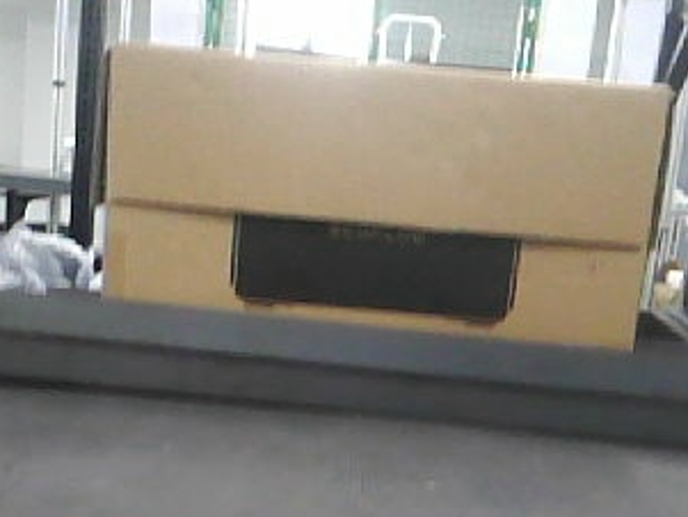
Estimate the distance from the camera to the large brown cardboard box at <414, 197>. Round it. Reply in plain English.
In camera coordinates, the large brown cardboard box at <414, 197> has a depth of 95cm.
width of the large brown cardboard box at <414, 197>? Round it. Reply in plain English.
The breadth of the large brown cardboard box at <414, 197> is about 22cm.
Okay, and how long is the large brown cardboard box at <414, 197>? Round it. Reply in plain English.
A ruler laid along the large brown cardboard box at <414, 197> would read about 47cm.
